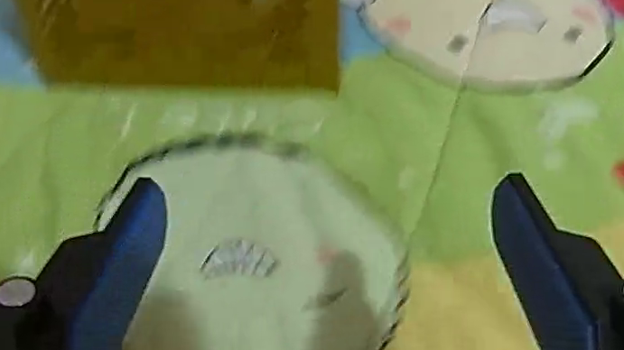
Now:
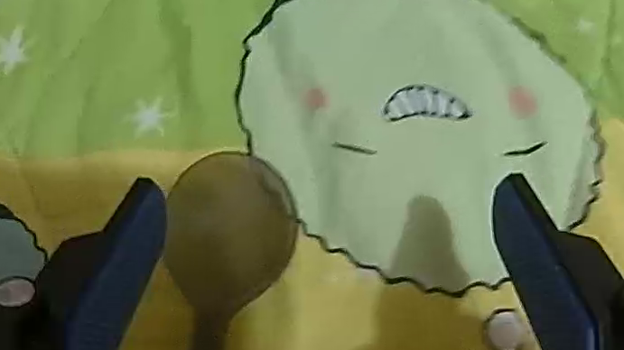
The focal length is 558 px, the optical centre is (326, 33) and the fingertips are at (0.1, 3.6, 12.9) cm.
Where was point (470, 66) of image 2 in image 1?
[286, 224]
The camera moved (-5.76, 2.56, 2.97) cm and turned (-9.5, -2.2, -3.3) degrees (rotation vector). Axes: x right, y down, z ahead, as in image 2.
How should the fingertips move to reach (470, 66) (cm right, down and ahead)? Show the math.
Same point in image 1: (286, 224)
Lens distortion: small
Corrected for the turn = (286, 224) rotated by (9.5, 2.2, 3.3) degrees = (301, 123)
Shift in x = 301 - 470 = -169 px
Pixels from centre = 301 - 326 = -25 px
Depth = (focal length · move right - pixels from centre · move ahead) / shift = (558 · (-5.76) - (-25) · 2.97) / (-169) = (-3214.08 - (-74.25)) / (-169) = -3139.83 / (-169) = 18.6 cm
Right of the camera = (x - centre x) · depth / focal length = (470 - 326) · 18.6 / 558 = 4.8 cm
Down from the camera = (y - centre y) · depth / focal length = (66 - 33) · 18.6 / 558 = 1.1 cm
Offset = (right, down, depth) - fingertips = (4.8, 1.1, 18.6) - (0.1, 3.6, 12.9) = (4.7, -2.5, 5.7) cm
If I closed now, would that point be between the fingertips? no
